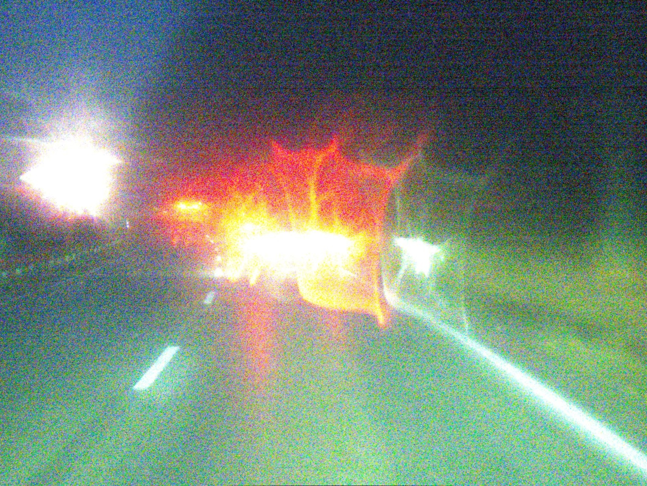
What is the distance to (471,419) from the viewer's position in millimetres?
10804

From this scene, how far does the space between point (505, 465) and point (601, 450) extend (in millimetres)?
1311

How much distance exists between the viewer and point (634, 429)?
9903mm

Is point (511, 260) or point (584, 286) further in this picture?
point (511, 260)

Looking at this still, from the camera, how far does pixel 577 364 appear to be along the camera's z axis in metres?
13.7

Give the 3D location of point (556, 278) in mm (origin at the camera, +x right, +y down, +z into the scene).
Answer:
(4187, 622, 24908)

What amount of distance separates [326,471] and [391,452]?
869 mm

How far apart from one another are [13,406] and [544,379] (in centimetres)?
473

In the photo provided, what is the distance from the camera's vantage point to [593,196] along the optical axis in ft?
103

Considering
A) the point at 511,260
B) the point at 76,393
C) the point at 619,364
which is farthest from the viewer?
the point at 511,260

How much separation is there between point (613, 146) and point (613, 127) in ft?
1.07

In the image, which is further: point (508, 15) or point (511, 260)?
point (508, 15)

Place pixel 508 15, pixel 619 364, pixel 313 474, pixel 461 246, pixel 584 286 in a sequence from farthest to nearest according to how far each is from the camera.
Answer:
pixel 461 246 → pixel 508 15 → pixel 584 286 → pixel 619 364 → pixel 313 474

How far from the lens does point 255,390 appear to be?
487 inches

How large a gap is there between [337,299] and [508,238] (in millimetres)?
9962

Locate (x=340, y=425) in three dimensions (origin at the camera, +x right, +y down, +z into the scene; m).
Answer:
(0.13, 1.37, 10.48)

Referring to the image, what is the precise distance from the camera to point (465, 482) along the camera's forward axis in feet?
26.8

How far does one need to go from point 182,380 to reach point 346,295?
14.9 m

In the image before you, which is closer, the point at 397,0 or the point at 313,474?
the point at 313,474

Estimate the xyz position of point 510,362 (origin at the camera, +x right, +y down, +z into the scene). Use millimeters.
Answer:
(2013, 1279, 14923)

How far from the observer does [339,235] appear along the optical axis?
27933mm

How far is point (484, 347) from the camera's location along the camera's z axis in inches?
659

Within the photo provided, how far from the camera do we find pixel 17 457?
9.12 m
